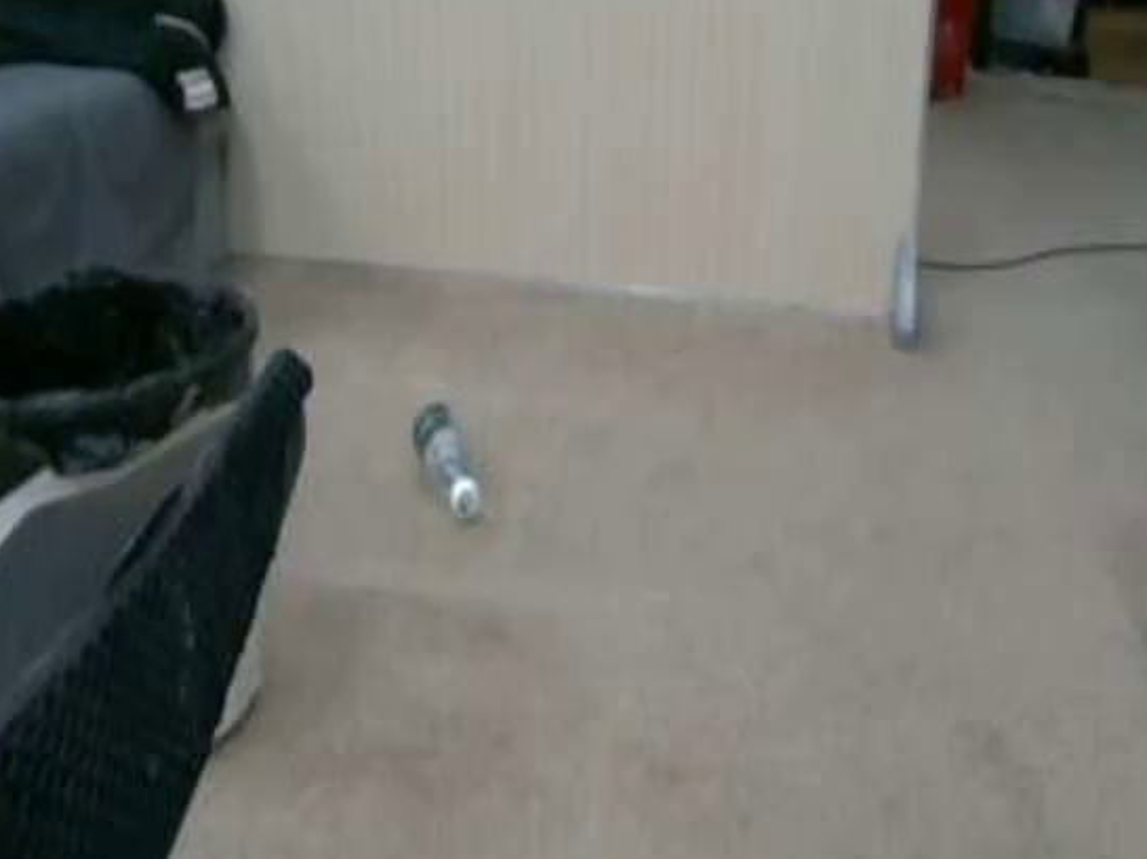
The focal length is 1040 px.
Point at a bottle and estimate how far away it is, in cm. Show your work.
Position in the image: (440, 441)
Endpoints: (426, 407), (471, 521)
Size in the image = sqrt((471 - 426)^2 + (521 - 407)^2) = 123 px
True size: about 13.8 cm
Distance from the camera = focal length * true size / size in the image = 1040 * 13.8 / 123 = 116.7 cm
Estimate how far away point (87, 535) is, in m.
0.09
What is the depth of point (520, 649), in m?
0.98
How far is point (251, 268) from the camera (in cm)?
182.4
